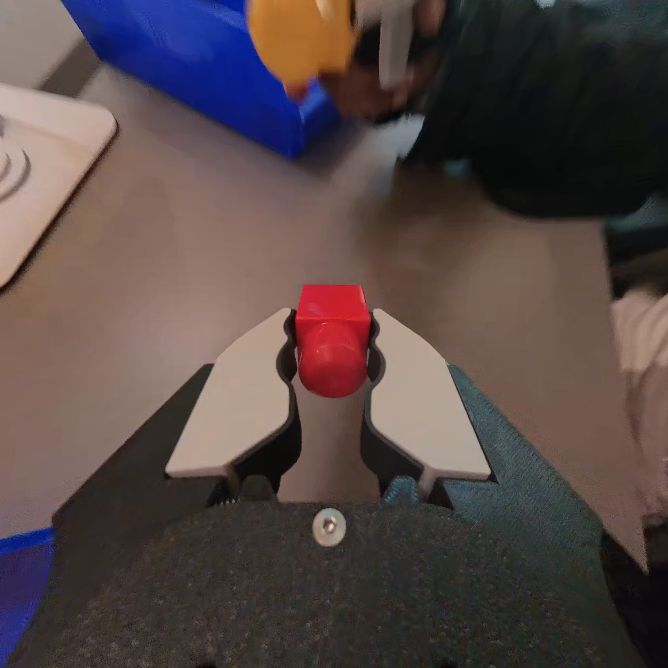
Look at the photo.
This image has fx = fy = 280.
Which of the spot at pixel (592, 475) and the spot at pixel (436, 420) is the camera farther from?
the spot at pixel (592, 475)
Tell me how far into the scene the spot at pixel (47, 175) sits, measured from the camera. Answer in inches.
10.0 inches
Could you estimate how far the spot at pixel (225, 376) is from the camera, in inches?
3.4 inches
How far away does the spot at pixel (154, 397) sit from the point where this was shot, in inches?
8.0 inches
Estimate how far from the lens the spot at pixel (275, 97) is. Answer in inches.
9.0 inches
